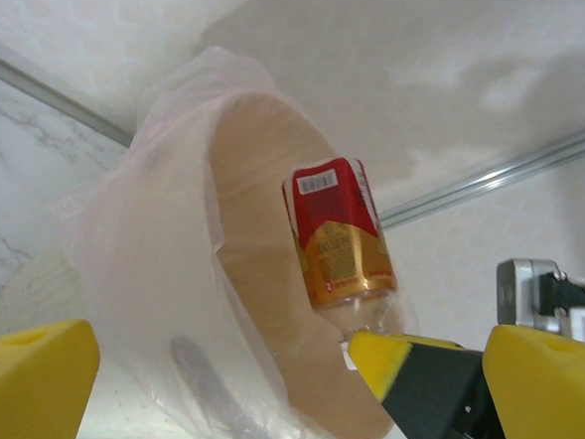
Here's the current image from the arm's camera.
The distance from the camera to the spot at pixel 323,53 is 49.6 centimetres.
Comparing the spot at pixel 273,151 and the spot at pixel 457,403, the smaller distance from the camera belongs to the spot at pixel 457,403.
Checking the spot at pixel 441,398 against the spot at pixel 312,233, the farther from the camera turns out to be the spot at pixel 312,233.
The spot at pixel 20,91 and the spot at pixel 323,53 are 37.0 centimetres apart.
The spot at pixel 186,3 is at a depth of 42.1 centimetres.
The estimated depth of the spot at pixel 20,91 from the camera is 45.4 centimetres.
